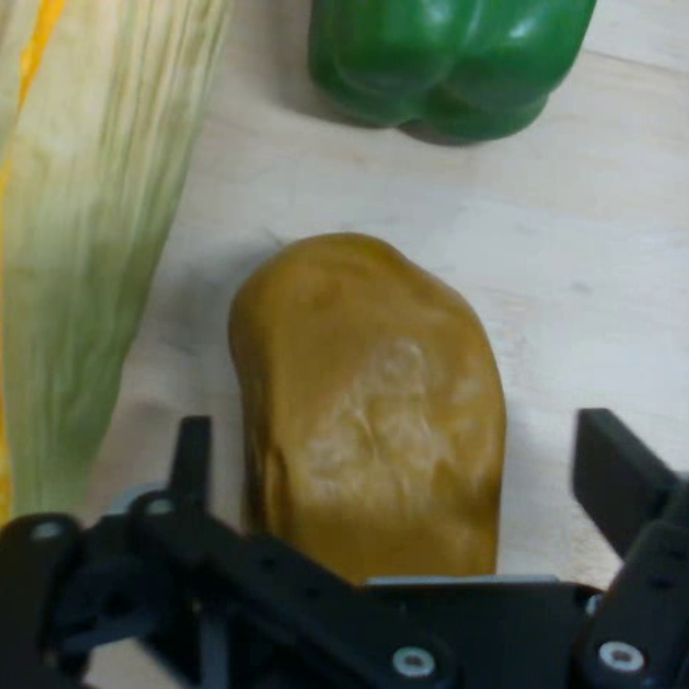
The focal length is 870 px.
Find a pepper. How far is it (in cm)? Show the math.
Position in the image: (465, 68)
Endpoints: (310, 70), (569, 70)
Apparent span = 569 − 310 = 259 px
Real span ≈ 6.2 cm
Distance = focal length × real span / apparent span = 870 × 6.2 / 259 = 20.8 cm
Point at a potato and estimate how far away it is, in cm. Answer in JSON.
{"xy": [366, 362], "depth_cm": 18.4}
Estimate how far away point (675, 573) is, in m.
0.111
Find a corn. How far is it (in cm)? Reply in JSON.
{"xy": [85, 92], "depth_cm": 17.6}
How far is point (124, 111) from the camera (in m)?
0.179
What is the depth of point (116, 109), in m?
0.179
